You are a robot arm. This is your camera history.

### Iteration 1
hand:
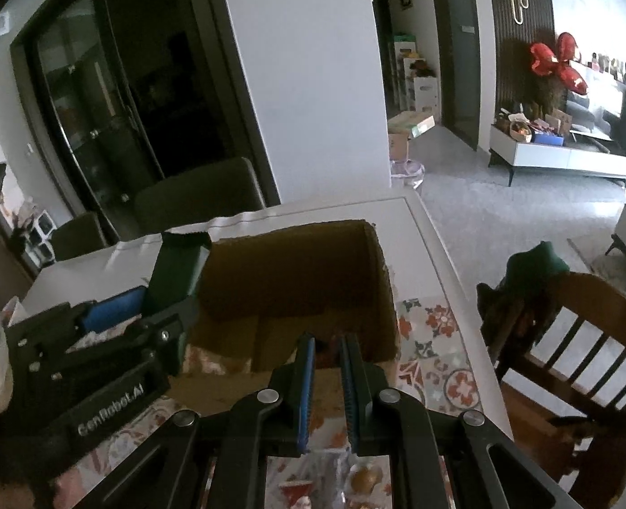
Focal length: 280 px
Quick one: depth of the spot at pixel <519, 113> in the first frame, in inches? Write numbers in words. fifty-seven inches

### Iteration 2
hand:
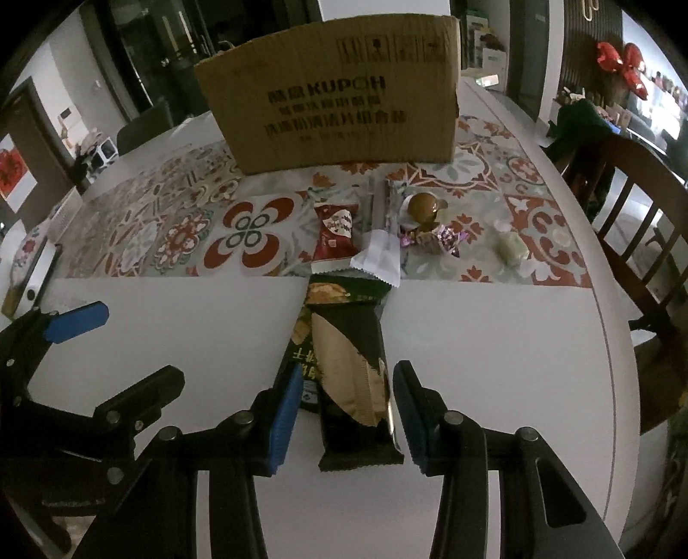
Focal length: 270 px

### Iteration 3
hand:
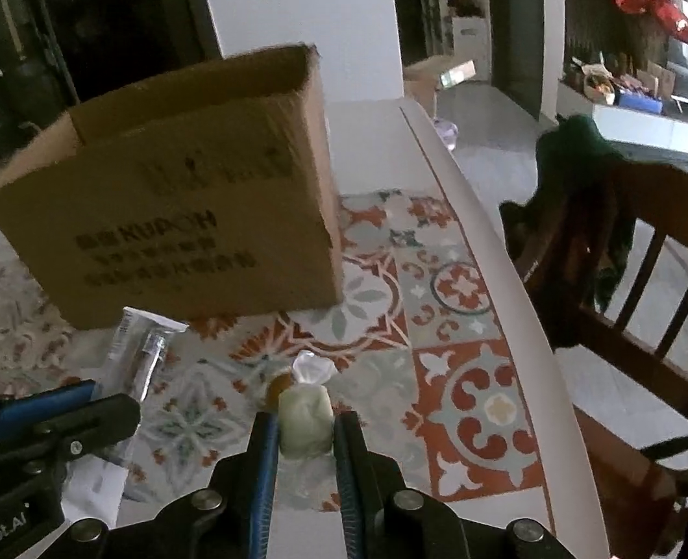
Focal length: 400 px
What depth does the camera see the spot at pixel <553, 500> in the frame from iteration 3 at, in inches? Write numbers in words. six inches
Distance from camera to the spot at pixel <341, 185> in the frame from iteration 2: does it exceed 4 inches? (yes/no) yes
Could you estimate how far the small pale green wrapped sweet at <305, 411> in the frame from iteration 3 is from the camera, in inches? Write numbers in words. five inches
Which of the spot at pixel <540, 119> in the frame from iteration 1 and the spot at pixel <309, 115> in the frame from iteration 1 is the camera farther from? the spot at pixel <540, 119> in the frame from iteration 1
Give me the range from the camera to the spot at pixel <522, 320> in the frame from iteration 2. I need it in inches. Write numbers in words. six inches
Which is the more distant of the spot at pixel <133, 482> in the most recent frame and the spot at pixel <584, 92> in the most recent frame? the spot at pixel <584, 92> in the most recent frame
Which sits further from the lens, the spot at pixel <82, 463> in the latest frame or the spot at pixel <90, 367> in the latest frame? the spot at pixel <90, 367> in the latest frame
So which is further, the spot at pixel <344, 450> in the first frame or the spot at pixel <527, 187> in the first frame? the spot at pixel <527, 187> in the first frame
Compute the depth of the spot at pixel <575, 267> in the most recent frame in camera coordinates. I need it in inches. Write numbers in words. fifteen inches
